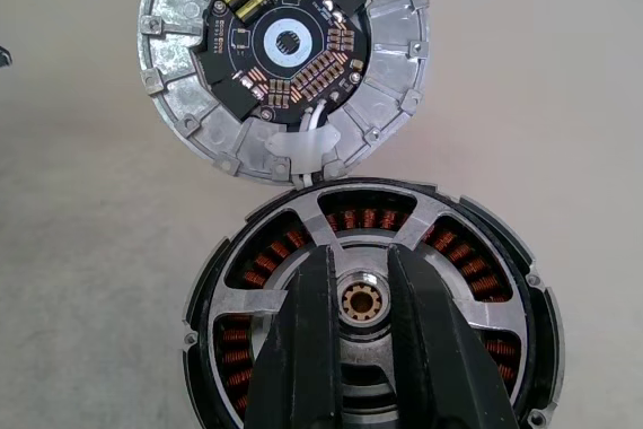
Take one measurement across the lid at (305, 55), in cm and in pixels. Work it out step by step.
Actual size: about 7.9 cm
Edges: (139, 55), (428, 55)
Size in the image = 428 - 139 = 289 px
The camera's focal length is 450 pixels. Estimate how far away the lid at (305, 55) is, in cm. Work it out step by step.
Distance = focal length * actual size / size in the image = 450 * 7.9 / 289 = 12.3 cm
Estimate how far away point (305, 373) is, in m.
0.07
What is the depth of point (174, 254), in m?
0.20
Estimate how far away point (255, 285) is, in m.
0.11
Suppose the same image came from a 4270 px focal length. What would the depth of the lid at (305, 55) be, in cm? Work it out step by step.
Distance = focal length * actual size / size in the image = 4270 * 7.9 / 289 = 116.7 cm
